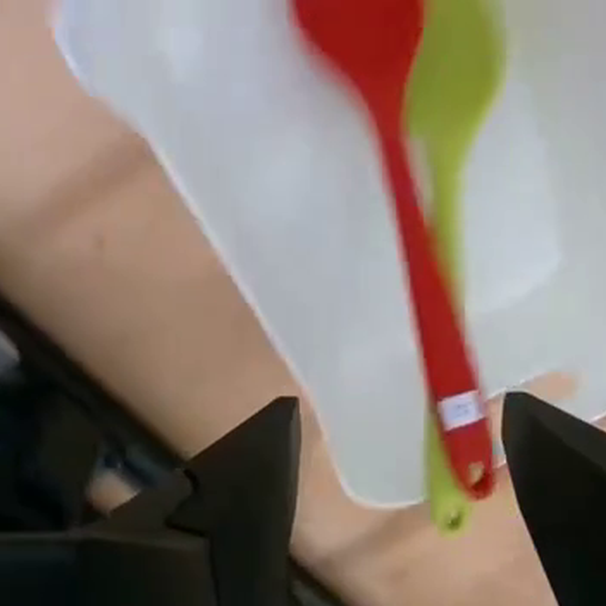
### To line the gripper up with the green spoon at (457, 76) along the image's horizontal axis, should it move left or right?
right

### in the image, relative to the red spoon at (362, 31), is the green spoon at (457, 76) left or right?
right

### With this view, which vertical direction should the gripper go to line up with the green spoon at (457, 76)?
up

